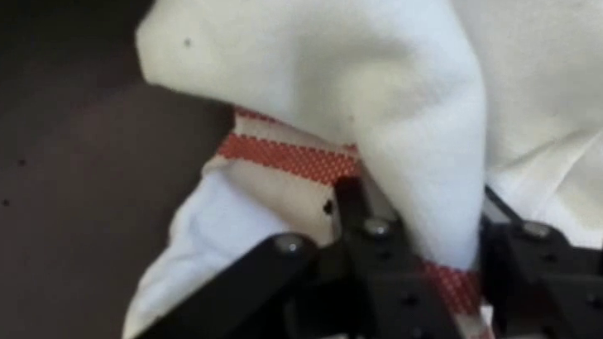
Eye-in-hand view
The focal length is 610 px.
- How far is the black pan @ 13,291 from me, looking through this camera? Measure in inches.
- It's about 6.9 inches away.
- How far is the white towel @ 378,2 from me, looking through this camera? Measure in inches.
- It's about 5.0 inches away.
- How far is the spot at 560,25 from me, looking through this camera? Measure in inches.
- It's about 5.3 inches away.
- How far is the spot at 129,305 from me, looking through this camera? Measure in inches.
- It's about 7.0 inches away.
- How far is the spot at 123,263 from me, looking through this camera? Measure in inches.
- It's about 6.9 inches away.
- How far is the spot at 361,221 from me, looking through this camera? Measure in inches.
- It's about 5.2 inches away.
